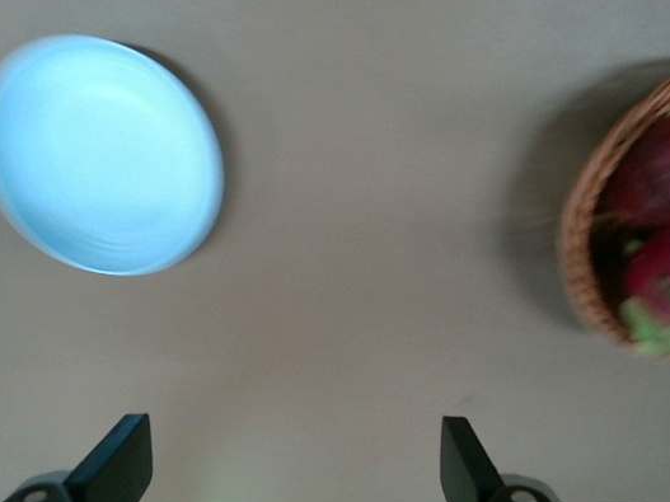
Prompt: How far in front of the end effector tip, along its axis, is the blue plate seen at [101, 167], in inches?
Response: About 10.7 in

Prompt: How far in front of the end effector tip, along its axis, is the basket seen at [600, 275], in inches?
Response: About 10.1 in

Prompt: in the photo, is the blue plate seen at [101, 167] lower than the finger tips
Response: No

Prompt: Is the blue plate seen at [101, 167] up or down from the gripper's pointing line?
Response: Up

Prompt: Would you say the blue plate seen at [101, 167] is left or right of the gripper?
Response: Left

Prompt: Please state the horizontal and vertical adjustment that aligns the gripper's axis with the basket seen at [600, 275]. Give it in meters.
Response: Right 0.242 m, then up 0.026 m

